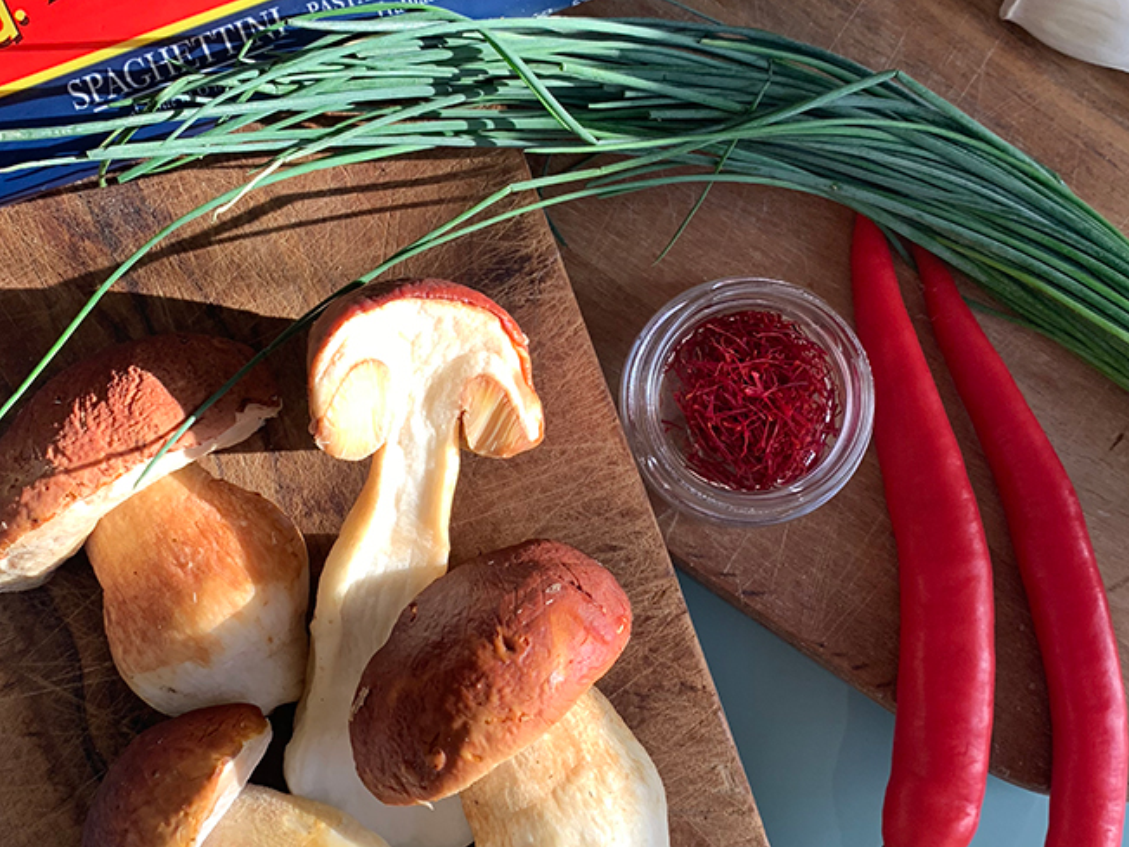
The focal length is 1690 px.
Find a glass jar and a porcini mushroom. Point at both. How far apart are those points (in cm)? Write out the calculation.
Glass jar: at (669, 426), depth ~ 30.6 cm
Porcini mushroom: at (399, 510), depth ~ 28.1 cm
Offset across the image ~ 4.9 cm
Depth offset = 30.6 - 28.1 = 2.5 cm
Total distance = sqrt(offset across the image**2 + depth offset**2) = sqrt(4.9**2 + 2.5**2) = 5.5 cm
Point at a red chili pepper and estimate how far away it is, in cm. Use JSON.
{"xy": [1057, 629], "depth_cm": 30.0}
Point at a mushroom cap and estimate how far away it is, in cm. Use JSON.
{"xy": [101, 447], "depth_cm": 26.3}
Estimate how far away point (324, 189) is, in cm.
29.3
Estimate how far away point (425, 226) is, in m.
0.294
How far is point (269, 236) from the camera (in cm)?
29.3
